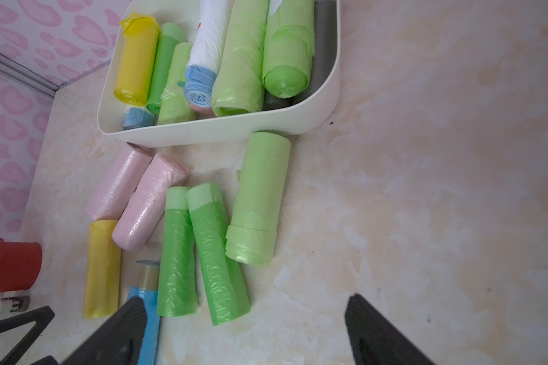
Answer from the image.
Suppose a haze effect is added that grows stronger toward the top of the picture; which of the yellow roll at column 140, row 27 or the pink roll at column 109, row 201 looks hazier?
the yellow roll
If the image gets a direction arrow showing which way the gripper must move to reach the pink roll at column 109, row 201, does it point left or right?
left
